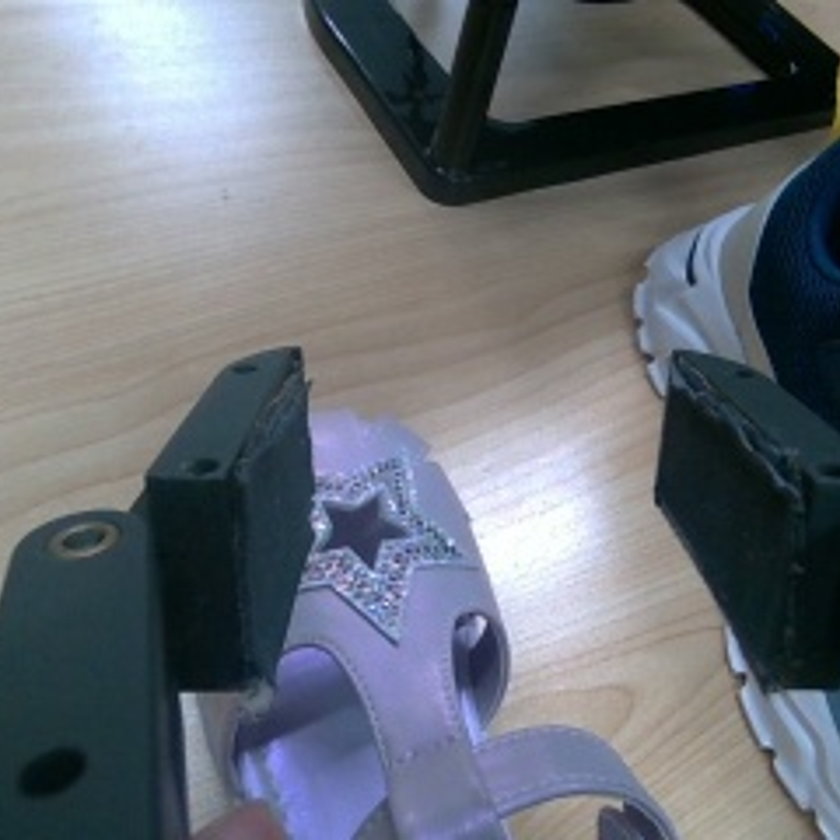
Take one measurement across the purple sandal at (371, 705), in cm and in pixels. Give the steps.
Real size ≈ 6.6 cm
Edge pixels: (237, 793), (499, 623)
Size in the image = √((499 − 237)² + (793 − 623)²) = 312 px
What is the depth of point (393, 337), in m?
0.252
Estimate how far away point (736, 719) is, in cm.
20.3
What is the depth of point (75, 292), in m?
0.237
